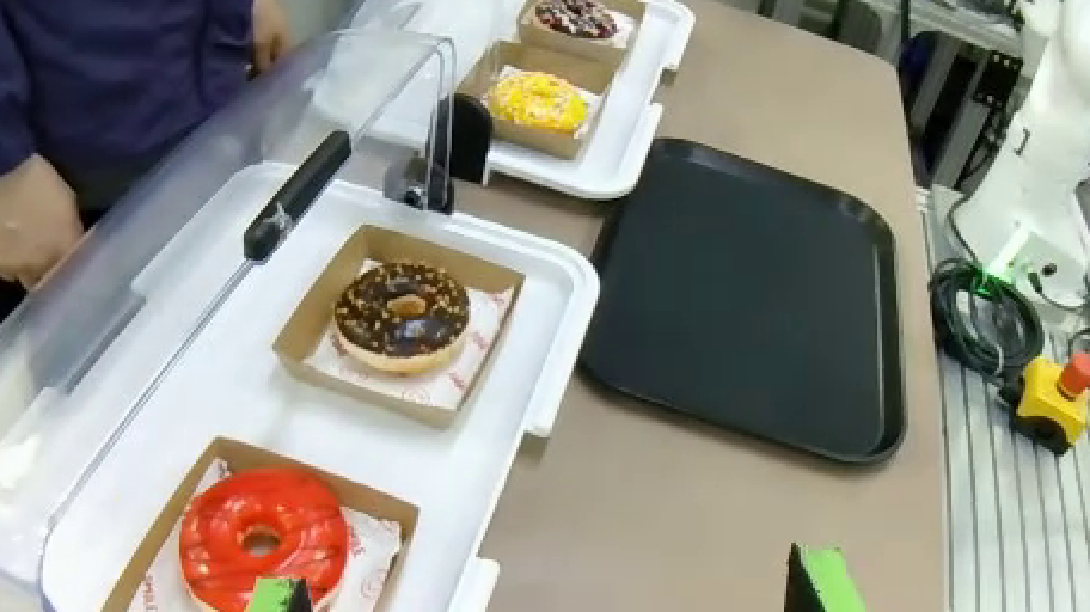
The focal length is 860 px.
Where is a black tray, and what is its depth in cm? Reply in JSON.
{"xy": [749, 316], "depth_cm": 67.9}
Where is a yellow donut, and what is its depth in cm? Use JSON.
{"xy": [541, 101], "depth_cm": 78.1}
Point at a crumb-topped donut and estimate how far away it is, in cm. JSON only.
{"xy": [567, 13], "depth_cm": 90.9}
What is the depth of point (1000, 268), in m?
1.013
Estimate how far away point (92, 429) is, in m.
0.308
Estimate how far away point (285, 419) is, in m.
0.536
